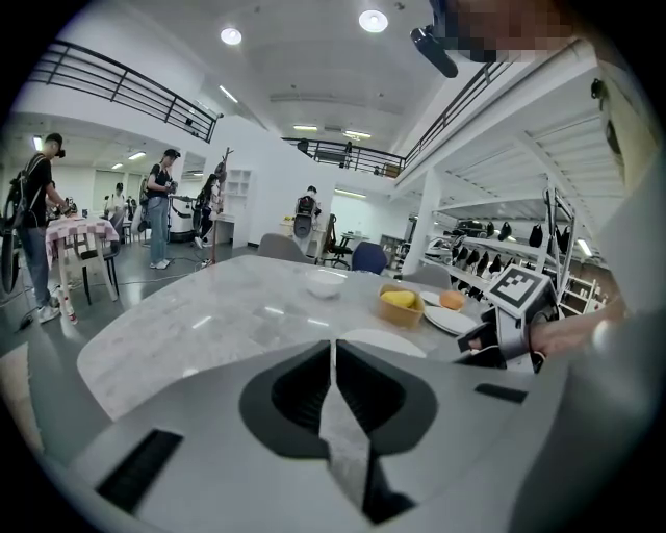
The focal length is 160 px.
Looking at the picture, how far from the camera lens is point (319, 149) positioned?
4.270 m

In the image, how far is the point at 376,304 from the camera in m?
0.414

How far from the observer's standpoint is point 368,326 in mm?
305

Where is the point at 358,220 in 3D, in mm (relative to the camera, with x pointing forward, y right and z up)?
(4885, 784, 1473)

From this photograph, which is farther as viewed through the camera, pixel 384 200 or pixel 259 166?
pixel 384 200

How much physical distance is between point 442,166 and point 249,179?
12.856 ft

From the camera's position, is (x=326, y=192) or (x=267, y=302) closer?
(x=267, y=302)

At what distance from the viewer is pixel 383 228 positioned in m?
4.914

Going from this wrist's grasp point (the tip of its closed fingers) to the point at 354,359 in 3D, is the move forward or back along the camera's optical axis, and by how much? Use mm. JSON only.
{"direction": "back", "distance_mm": 28}

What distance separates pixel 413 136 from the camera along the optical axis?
127.95 inches

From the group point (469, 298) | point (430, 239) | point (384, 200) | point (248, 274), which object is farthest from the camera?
point (384, 200)

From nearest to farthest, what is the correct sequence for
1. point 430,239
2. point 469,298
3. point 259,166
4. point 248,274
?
point 248,274, point 469,298, point 430,239, point 259,166

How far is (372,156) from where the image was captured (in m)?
4.165

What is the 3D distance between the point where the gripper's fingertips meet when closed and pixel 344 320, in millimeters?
208

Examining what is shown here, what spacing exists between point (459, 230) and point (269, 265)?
200.1 cm

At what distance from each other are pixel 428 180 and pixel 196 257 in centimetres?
439.6

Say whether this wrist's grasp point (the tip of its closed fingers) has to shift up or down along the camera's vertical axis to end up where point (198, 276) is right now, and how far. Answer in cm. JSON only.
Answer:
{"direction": "up", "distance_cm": 2.7}

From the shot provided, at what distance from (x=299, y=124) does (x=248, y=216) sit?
373.7 cm

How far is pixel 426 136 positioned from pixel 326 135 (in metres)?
3.098

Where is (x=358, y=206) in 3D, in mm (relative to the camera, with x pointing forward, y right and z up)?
(4804, 782, 1900)

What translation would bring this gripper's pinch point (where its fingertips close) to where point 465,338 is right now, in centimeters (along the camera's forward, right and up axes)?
(4.4, 15.8, -3.8)

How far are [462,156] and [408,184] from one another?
5.806 ft

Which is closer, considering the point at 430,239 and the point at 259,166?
the point at 430,239

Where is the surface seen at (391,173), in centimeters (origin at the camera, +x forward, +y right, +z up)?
(427.7, 177.8, 286.1)

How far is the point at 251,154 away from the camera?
294.4cm

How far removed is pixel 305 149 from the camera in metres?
4.181

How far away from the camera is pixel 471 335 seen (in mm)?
150
